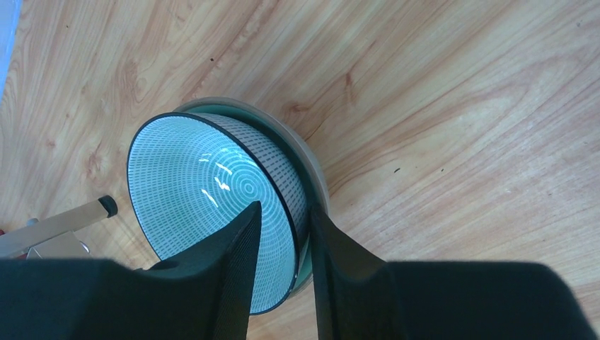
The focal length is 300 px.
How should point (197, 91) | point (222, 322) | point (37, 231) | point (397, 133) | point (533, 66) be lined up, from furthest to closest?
point (37, 231) > point (197, 91) > point (397, 133) > point (533, 66) > point (222, 322)

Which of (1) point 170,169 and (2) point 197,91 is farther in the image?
(2) point 197,91

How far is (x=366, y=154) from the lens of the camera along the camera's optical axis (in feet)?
0.62

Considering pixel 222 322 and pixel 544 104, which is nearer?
pixel 222 322

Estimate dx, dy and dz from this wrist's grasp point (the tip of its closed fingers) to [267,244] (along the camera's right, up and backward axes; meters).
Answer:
(-0.011, -0.023, -0.021)

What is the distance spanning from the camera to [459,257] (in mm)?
183

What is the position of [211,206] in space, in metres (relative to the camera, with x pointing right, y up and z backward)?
(-0.055, -0.025, -0.196)

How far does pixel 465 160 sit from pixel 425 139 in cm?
2.4

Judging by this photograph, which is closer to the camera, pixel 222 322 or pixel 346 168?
pixel 222 322

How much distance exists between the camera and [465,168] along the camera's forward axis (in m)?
0.17

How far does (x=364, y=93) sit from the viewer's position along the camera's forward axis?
0.591 ft

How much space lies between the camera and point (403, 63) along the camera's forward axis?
167 mm

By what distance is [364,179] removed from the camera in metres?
0.20

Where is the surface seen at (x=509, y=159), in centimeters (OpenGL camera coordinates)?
(11.1, 0.5, -15.8)

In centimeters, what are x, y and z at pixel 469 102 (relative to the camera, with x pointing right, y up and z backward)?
(9.0, 3.4, -15.9)

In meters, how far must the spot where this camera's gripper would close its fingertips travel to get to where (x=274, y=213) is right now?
0.02

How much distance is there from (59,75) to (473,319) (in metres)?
0.39

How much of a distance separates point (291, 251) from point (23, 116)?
0.39m

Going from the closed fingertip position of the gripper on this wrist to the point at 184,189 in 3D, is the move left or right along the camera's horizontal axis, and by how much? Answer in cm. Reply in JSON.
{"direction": "left", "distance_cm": 6.5}

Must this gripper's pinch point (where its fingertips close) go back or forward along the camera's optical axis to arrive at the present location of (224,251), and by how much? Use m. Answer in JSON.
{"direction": "back", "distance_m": 0.065}

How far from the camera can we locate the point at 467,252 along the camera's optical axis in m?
0.18

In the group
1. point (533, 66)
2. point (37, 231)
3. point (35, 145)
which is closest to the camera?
point (533, 66)

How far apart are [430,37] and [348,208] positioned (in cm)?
11.3

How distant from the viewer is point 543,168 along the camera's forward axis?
153 mm

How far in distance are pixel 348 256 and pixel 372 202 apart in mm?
121

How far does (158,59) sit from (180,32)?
0.03 metres

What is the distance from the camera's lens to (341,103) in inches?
7.40
